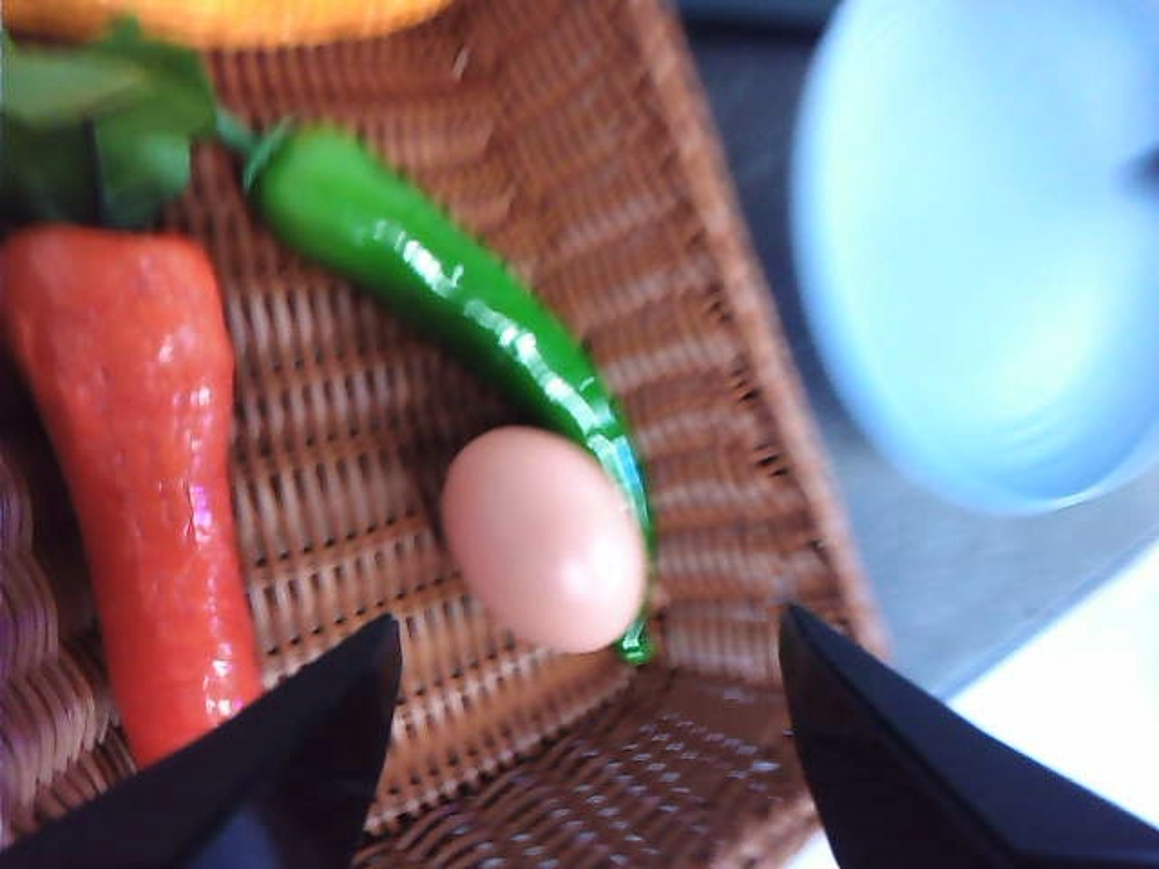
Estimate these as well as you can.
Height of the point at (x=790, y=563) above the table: 1.9 in
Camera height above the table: 8.6 in
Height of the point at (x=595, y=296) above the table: 0.8 in
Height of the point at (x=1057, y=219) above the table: 1.5 in
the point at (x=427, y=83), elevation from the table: 0.0 in
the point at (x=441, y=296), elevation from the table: 1.2 in
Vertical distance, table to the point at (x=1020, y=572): 0.0 in
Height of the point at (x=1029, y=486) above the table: 1.0 in
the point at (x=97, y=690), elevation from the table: 0.8 in
